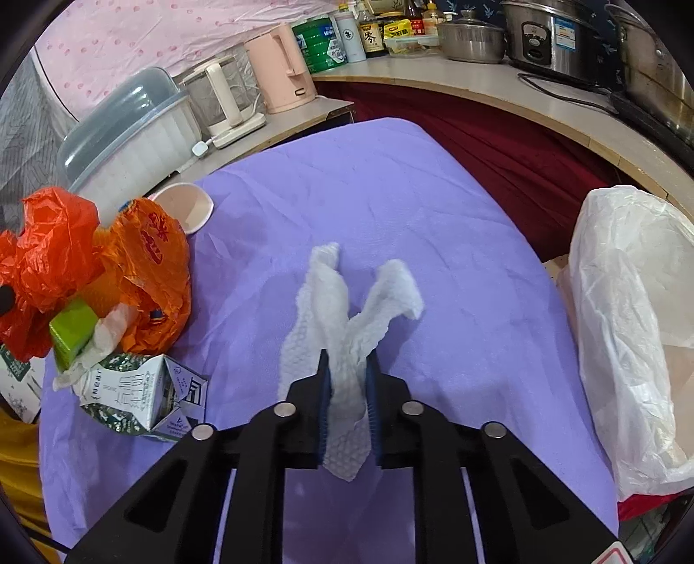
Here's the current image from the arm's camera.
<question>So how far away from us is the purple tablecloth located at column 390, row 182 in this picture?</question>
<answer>22.9 cm.</answer>
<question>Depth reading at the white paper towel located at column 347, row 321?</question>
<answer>14.1 cm.</answer>
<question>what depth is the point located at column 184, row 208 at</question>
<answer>24.6 cm.</answer>
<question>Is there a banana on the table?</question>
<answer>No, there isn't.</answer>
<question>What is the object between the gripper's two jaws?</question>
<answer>It is a crumpled white paper towel or cloth.</answer>
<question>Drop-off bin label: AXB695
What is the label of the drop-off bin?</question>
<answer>AXB695</answer>
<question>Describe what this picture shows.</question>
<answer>A black gripper reaches over a table with a purple cover, with bags and a carton on the left and kitchen items on counters behind.</answer>
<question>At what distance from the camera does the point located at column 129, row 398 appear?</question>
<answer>11.3 cm.</answer>
